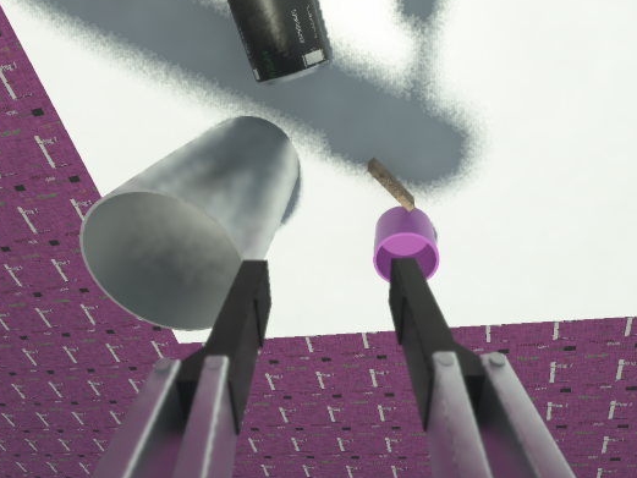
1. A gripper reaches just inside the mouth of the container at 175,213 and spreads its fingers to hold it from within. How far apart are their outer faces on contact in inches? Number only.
5
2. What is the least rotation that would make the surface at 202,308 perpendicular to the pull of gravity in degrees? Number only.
90
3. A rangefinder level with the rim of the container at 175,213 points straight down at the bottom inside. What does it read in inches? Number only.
8
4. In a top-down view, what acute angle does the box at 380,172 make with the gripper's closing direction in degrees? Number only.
45
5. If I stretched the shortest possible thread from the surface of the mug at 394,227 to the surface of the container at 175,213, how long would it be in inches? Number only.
4
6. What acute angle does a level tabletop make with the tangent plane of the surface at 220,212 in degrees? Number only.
90
